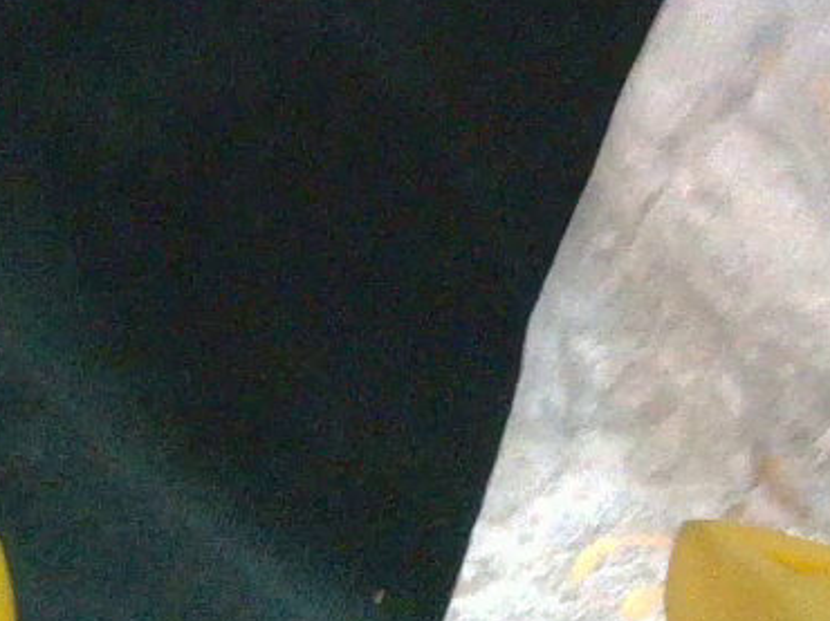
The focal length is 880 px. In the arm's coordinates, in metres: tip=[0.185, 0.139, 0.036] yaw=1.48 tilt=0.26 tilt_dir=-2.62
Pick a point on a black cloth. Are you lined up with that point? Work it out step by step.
Black cloth: at (115, 84)
Where the gripper would land: (368, 457)
Gap right in the image ≈ -0.032 m
Gap up in the image ≈ 0.050 m
Image right, in the arm's axes = (cos(yaw), sin(yaw)) = (cos(1.48), sin(1.48)) = (0.091, 0.996)
Image up, in the arm's axes = (-sin(yaw), cos(yaw)) = (-0.996, 0.091)
Move = gap right · image right + gap up · image up = -0.032 · (0.091, 0.996) + 0.050 · (-0.996, 0.091) = (-0.053, -0.027) m
Goal = tip + move = (0.185, 0.139) + (-0.053, -0.027) = (0.132, 0.112) m
Distance to move = √((-0.053)² + (-0.027)²) = 0.059 m
Lined up (within 0.02 m)? 0.059 ≥ 0.02, so no
